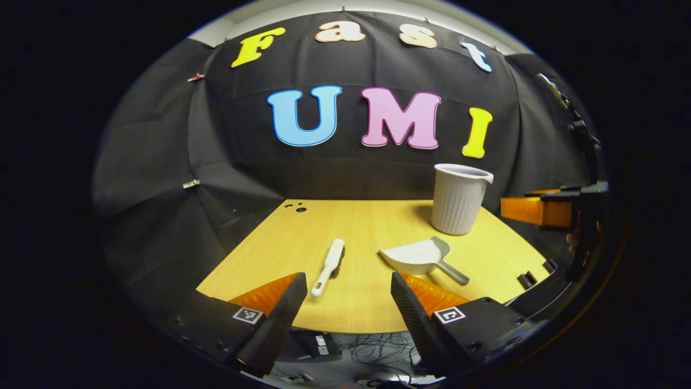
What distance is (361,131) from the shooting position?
0.670 meters

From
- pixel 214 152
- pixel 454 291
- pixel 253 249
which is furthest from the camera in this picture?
pixel 214 152

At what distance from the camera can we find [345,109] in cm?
62.0

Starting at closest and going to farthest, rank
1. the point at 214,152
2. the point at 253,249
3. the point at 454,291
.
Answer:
the point at 454,291 → the point at 253,249 → the point at 214,152

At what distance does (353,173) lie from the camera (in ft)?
2.550

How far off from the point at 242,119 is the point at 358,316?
36.77 inches

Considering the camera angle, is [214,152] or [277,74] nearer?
[277,74]

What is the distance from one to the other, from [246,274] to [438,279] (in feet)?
1.745

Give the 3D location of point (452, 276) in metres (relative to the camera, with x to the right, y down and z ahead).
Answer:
(0.243, 0.205, 0.300)

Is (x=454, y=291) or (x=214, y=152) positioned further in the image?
(x=214, y=152)

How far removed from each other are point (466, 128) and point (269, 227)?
3.407 ft

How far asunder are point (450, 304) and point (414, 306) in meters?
0.028

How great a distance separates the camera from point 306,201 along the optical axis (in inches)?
37.05

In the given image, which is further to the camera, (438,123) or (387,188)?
(387,188)

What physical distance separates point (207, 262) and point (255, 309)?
2.920 feet

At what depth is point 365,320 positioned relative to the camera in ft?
0.884

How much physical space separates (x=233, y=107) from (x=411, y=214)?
40.41 inches

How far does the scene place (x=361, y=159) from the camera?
2.419ft

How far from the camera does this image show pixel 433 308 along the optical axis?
0.083 metres

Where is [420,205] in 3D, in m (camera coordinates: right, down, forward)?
(0.384, 0.046, 0.827)

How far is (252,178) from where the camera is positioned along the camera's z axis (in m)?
0.791

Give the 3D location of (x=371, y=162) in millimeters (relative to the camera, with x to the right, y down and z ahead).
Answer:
(114, -177, 742)

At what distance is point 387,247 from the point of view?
534mm
